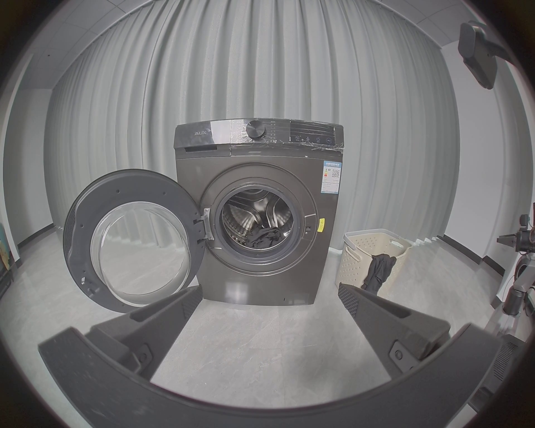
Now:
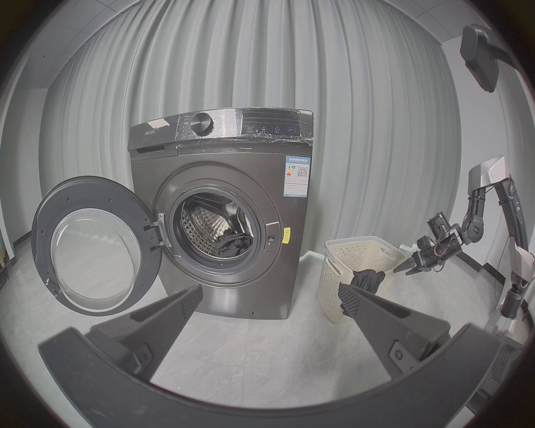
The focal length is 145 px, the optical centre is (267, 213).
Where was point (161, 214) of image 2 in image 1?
[207, 209]
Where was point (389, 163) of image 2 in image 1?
[394, 164]
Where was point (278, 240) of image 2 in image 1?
[314, 230]
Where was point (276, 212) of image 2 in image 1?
[314, 205]
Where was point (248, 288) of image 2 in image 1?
[283, 275]
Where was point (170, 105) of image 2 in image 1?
[192, 108]
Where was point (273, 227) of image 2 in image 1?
[311, 218]
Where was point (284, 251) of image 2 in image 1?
[318, 239]
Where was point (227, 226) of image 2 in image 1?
[255, 223]
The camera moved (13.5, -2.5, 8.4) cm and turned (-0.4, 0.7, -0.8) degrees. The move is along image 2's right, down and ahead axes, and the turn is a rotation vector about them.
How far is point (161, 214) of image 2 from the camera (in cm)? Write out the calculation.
Same point in image 1: (207, 209)
Lens distortion: too large to triangulate
Depth by eye ~ 43.4 cm
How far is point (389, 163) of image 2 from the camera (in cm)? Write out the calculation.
Same point in image 1: (394, 164)
Lens distortion: too large to triangulate
Depth by eye ~ 85.8 cm
